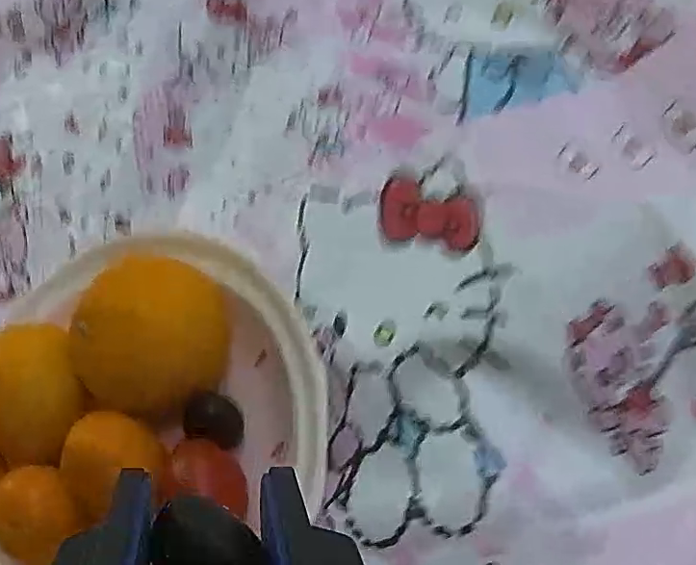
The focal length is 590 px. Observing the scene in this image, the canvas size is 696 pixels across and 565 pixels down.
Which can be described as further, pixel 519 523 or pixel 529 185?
pixel 529 185

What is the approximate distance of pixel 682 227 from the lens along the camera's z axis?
172mm

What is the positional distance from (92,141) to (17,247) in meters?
0.07

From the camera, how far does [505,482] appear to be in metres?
0.17

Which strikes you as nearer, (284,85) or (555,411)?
(555,411)

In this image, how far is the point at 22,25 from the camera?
351 millimetres

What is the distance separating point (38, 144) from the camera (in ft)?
1.03

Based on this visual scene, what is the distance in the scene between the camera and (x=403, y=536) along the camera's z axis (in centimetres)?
17.1

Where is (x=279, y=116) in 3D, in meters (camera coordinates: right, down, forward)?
(-0.029, -0.075, 0.262)

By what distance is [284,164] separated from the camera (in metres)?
0.25

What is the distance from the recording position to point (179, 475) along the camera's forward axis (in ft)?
0.61

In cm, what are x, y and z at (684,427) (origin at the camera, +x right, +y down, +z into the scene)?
(10.9, 4.1, 16.2)

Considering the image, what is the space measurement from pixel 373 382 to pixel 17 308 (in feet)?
0.59

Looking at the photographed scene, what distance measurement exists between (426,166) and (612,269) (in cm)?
8.0

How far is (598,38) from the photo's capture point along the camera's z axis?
0.690 ft

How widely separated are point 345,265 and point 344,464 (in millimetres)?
72

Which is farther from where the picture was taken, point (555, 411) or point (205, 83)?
point (205, 83)

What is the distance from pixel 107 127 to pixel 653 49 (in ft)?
0.85

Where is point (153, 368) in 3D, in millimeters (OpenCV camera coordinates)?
(-67, 30, 196)

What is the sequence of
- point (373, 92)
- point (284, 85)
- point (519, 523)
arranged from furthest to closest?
point (284, 85)
point (373, 92)
point (519, 523)

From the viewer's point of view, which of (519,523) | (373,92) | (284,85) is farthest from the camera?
(284,85)

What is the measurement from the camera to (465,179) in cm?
21.2

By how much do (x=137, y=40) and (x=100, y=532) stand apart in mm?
309
